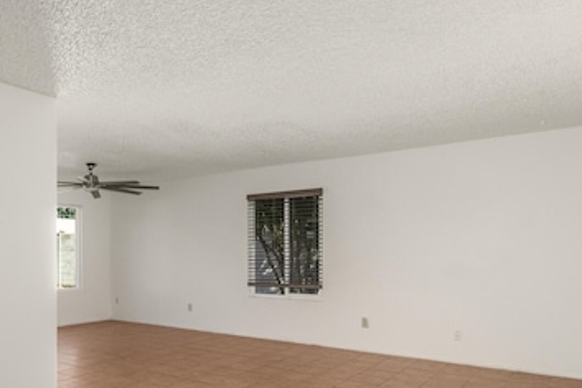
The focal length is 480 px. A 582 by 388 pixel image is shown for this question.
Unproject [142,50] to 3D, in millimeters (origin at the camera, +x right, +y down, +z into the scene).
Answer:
(-898, -849, 2903)

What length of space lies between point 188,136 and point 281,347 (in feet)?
9.74

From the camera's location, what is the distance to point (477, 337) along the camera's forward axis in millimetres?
5459

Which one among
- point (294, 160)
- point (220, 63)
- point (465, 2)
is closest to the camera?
point (465, 2)

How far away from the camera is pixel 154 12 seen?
8.06 ft

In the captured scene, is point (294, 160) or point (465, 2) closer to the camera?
point (465, 2)

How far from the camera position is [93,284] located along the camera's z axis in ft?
26.1

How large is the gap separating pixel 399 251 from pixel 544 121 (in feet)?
6.38

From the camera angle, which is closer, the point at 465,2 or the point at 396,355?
the point at 465,2

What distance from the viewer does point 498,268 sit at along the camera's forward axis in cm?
546

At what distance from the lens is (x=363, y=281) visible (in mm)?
6167

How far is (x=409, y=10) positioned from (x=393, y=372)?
3643mm

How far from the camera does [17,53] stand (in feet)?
9.28

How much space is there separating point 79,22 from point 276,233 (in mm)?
4743

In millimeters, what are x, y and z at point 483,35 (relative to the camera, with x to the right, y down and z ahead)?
(1035, -854, 3032)

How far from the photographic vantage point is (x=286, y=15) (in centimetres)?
260

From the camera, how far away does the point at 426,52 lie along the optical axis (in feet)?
10.5

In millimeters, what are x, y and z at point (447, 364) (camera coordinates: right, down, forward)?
(1682, 1883, 5473)

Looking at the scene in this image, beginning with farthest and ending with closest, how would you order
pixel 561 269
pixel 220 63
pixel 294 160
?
pixel 294 160 → pixel 561 269 → pixel 220 63

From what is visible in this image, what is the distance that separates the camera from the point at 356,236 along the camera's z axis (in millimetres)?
6285

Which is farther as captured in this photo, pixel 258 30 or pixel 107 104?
pixel 107 104

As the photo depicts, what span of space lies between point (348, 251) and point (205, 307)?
2522 millimetres

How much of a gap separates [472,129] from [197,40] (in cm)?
332
